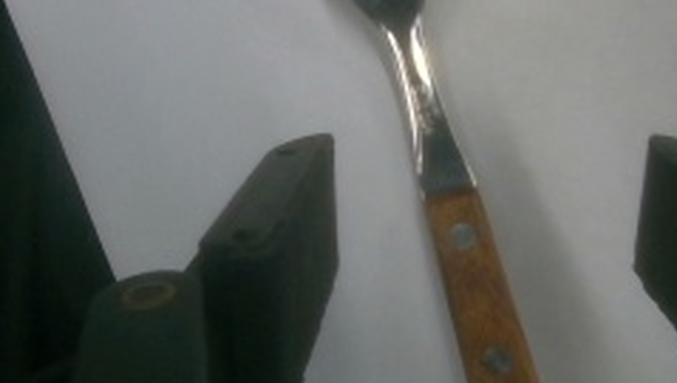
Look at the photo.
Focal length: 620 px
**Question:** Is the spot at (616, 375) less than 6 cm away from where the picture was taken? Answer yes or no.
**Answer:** no

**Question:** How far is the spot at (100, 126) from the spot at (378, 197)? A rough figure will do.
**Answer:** 7 cm

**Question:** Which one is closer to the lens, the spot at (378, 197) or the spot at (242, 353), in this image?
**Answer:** the spot at (242, 353)

